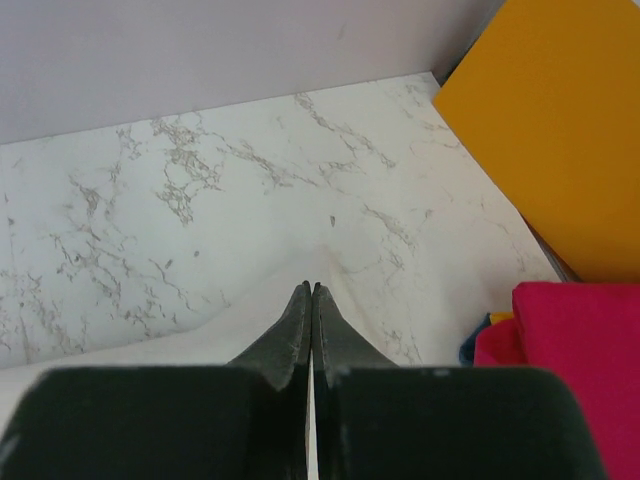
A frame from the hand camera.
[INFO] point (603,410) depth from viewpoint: 28.4 centimetres
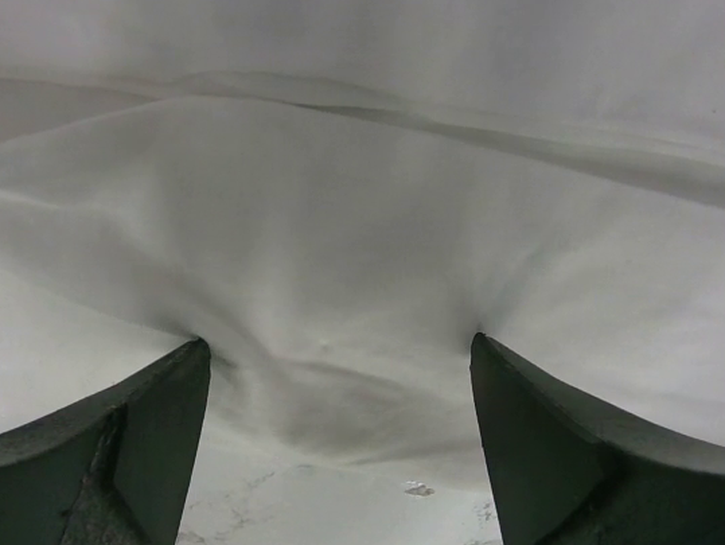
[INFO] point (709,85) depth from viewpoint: 11.5 centimetres
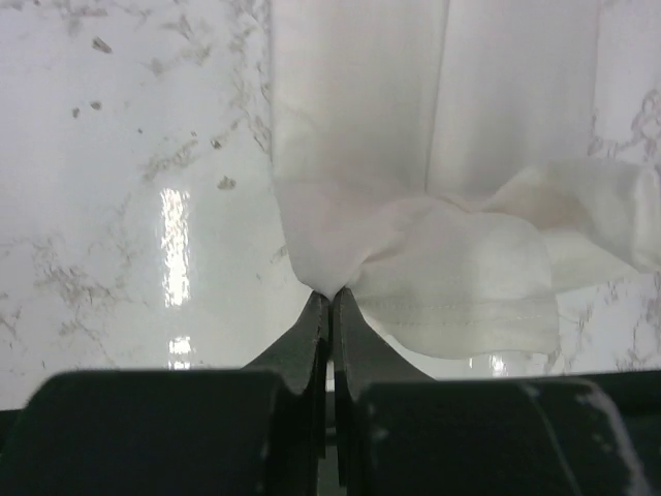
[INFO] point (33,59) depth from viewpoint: 22.6 centimetres
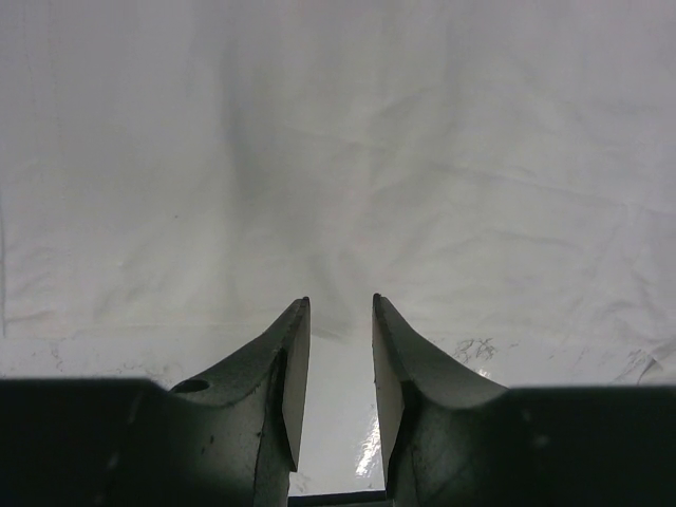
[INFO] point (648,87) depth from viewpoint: 21.0 centimetres
